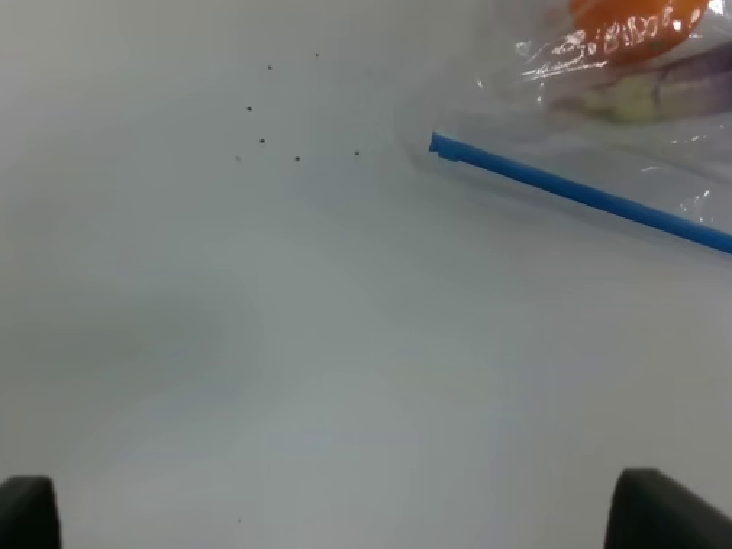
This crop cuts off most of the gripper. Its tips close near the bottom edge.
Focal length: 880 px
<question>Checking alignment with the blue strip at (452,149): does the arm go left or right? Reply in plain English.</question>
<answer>right</answer>
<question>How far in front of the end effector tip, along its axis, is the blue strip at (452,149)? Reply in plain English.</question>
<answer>403 millimeters from the fingertips.</answer>
